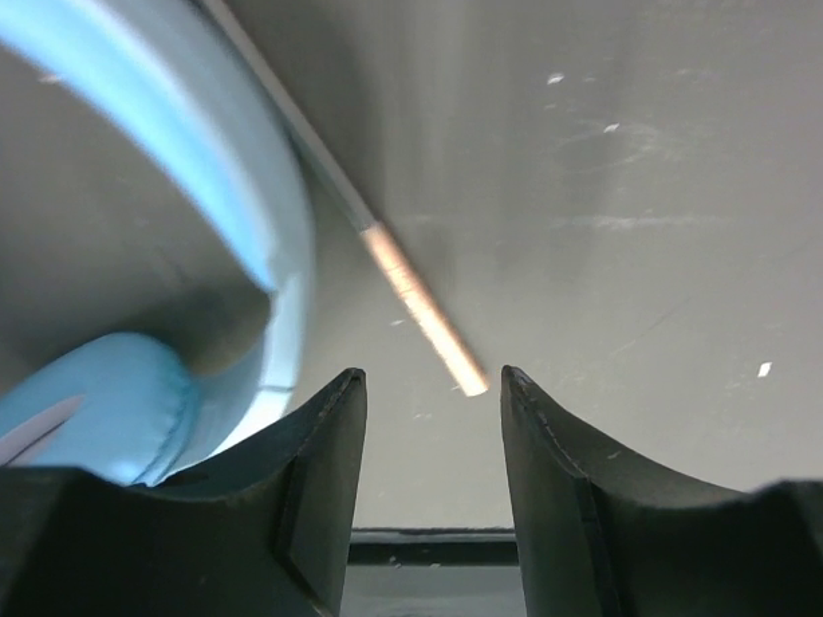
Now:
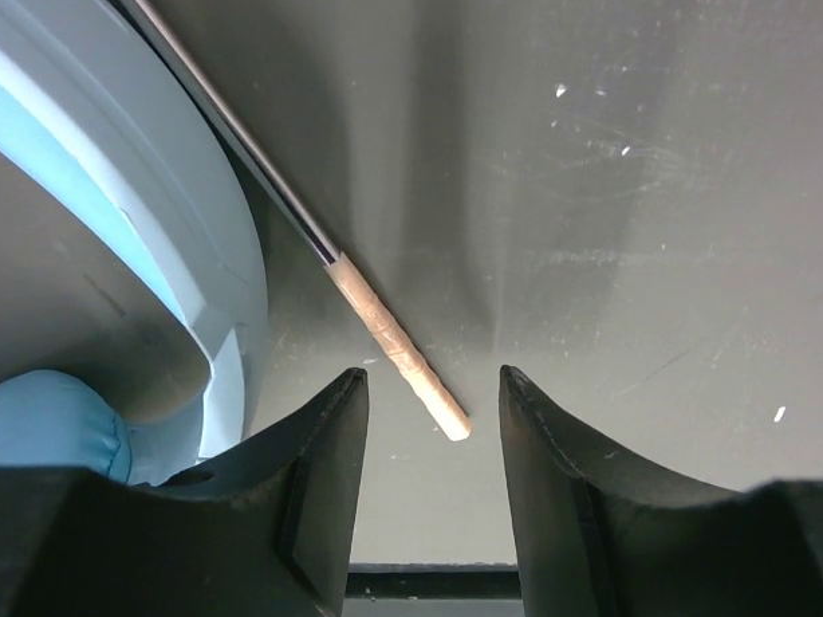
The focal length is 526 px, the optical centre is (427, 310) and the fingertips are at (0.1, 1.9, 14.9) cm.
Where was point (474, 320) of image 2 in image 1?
[490, 280]
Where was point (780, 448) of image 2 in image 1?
[768, 405]
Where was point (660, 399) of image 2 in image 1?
[656, 355]
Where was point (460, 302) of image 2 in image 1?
[478, 263]
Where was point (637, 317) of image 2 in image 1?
[631, 277]
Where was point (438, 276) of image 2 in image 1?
[459, 240]
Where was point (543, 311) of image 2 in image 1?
[549, 272]
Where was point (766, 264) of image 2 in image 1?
[740, 227]
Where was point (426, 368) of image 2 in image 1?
[448, 326]
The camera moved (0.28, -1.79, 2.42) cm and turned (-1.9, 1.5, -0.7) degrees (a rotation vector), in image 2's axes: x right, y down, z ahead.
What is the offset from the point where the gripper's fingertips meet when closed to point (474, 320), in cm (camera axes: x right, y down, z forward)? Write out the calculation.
Same point in image 1: (490, 280)
Lens distortion: small
Without the rotation = (490, 280) rotated by (1.9, -1.5, 0.7) degrees = (477, 263)
Parallax in y = 263 − 320 = -57 px
Pixels from centre = 263 − 310 = -47 px
Depth = (focal length × move down − pixels from centre × move ahead) / parallax = (526 × (-1.79) − (-47) × 2.42) / (-57) = (-941.54 − (-113.74)) / (-57) = -827.8 / (-57) = 14.5 cm
Right of the camera = (x − centre x) × depth / focal length = (474 − 427) × 14.5 / 526 = 1.3 cm
Down from the camera = (y − centre y) × depth / focal length = (320 − 310) × 14.5 / 526 = 0.3 cm
Offset = (right, down, depth) − fingertips = (1.3, 0.3, 14.5) − (0.1, 1.9, 14.9) = (1.2, -1.6, -0.4) cm
If I closed now, would that point be between the fingertips? maybe
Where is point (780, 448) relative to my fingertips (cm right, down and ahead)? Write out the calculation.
Same point in image 1: (768, 405)
Lens distortion: small
Without the rotation = (768, 405) rotated by (1.9, -1.5, 0.7) degrees = (746, 390)
Parallax in y = 390 − 448 = -58 px
Pixels from centre = 390 − 310 = 80 px
Depth = (focal length × move down − pixels from centre × move ahead) / parallax = (526 × (-1.79) − 80 × 2.42) / (-58) = (-941.54 − 193.6) / (-58) = -1135.14 / (-58) = 19.6 cm
Right of the camera ≈ 13.3 cm
Down from the camera ≈ 5.2 cm
Offset = (right, down, depth) − fingertips = (13.3, 5.2, 19.6) − (0.1, 1.9, 14.9) = (13.2, 3.3, 4.7) cm
If I closed now, would that point be between the fingertips? no
